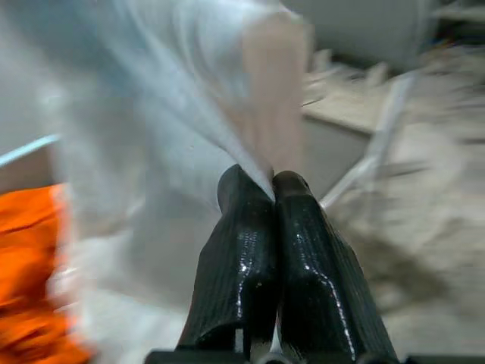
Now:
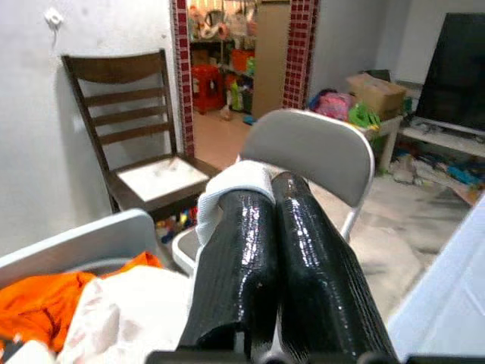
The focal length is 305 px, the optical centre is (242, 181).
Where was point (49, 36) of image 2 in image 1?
out of view
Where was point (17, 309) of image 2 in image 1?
[3, 224]
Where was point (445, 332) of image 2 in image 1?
out of view
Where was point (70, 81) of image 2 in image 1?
out of view
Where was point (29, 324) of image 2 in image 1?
[23, 240]
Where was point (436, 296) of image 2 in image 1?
out of view
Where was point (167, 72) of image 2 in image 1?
out of view
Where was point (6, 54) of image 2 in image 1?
out of view
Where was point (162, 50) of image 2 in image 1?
out of view
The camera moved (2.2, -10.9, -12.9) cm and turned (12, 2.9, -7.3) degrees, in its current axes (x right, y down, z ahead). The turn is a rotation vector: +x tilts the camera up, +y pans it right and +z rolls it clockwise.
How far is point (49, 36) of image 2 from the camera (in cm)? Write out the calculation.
Match in image 1: out of view, so can't triangulate
Estimated depth ≈ 104.2 cm
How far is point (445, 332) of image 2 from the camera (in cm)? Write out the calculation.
Match in image 1: out of view, so can't triangulate
Estimated depth ≈ 29.7 cm
